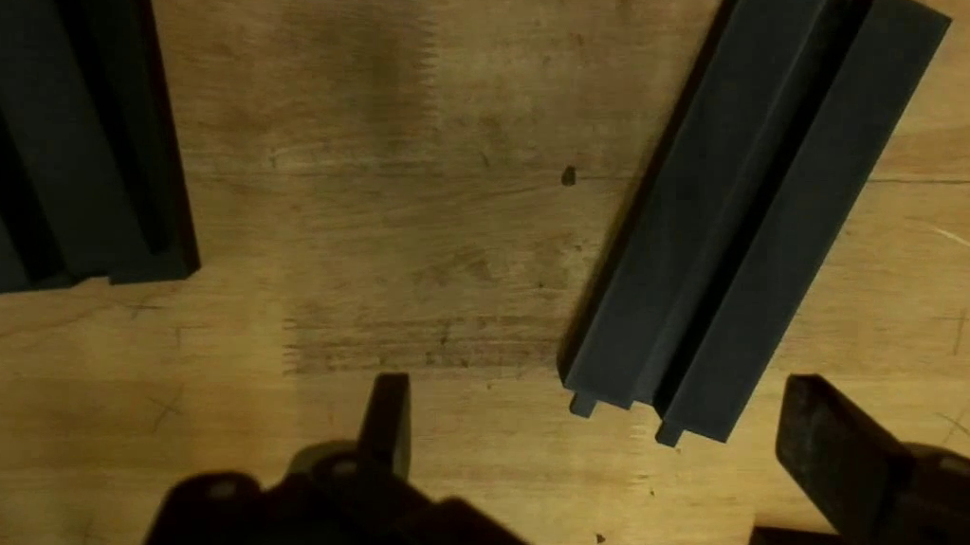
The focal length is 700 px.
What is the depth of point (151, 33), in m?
0.210
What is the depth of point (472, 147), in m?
0.230
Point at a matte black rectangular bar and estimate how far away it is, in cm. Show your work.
Position in the image: (895, 29)
Edges: (691, 430), (908, 0)
Size in pixels = sqrt((908 - 691)^2 + (430 - 0)^2) = 482 px
Actual size: about 14.9 cm
Depth = focal length * actual size / size in pixels = 700 * 14.9 / 482 = 21.6 cm
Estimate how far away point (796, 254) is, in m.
0.226
